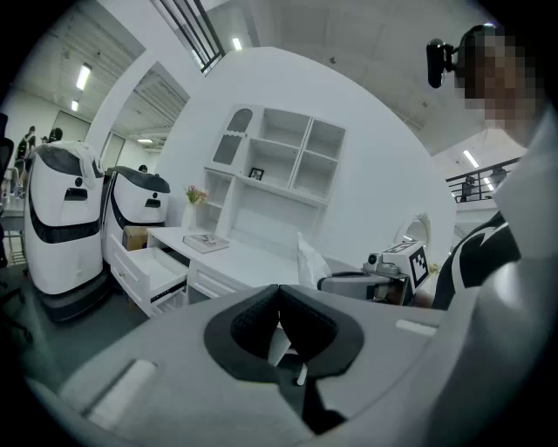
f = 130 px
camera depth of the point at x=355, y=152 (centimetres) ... 106.3
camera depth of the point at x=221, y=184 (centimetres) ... 120.1
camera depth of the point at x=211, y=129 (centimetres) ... 126.2
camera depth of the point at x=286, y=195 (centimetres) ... 103.9
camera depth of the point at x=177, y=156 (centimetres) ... 131.5
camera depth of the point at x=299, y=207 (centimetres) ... 114.1
